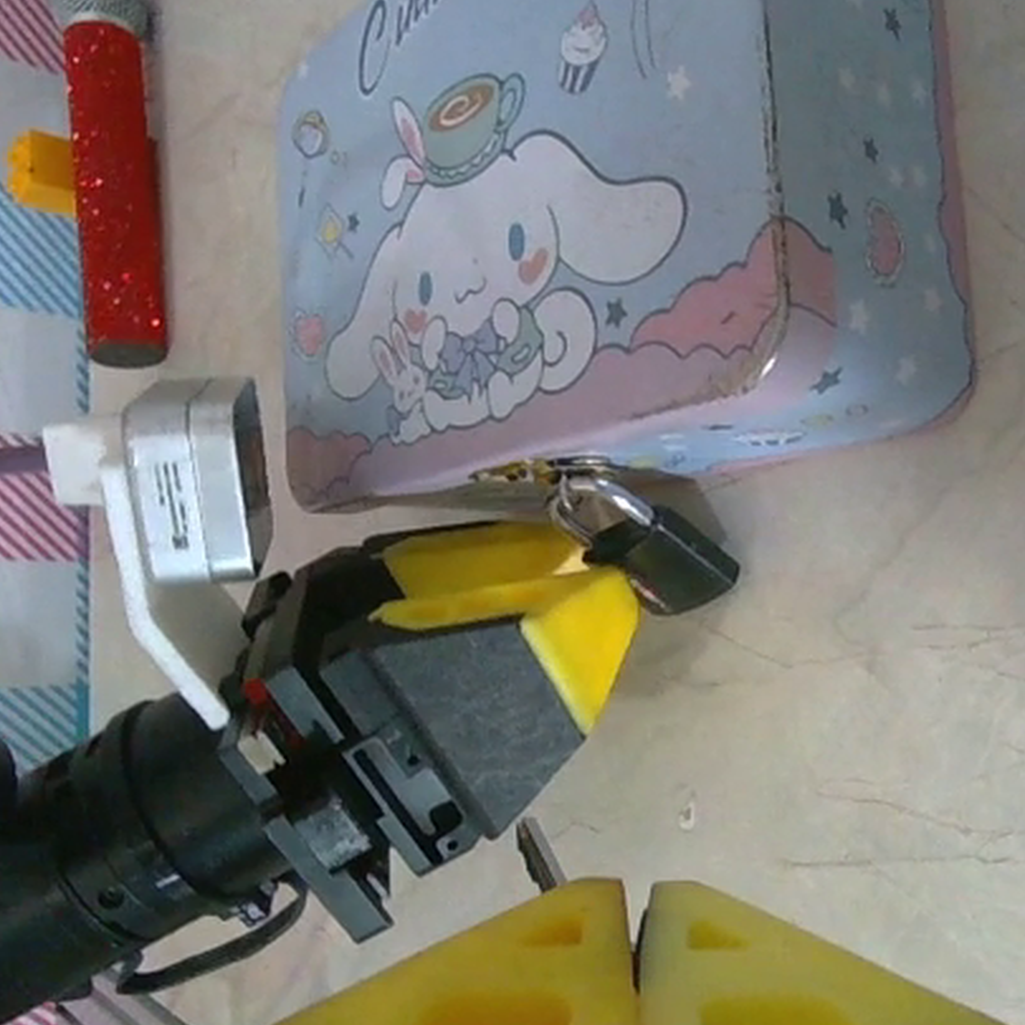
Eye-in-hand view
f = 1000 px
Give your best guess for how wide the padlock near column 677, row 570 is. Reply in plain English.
The width across the padlock near column 677, row 570 works out to 1.9 centimetres.
